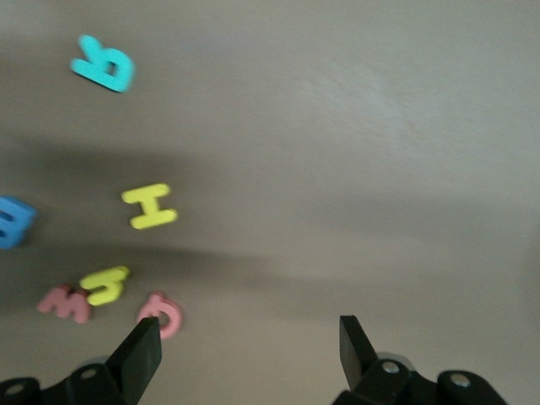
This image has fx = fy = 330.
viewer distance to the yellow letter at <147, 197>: 0.24 metres
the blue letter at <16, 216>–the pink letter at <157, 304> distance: 0.12 metres
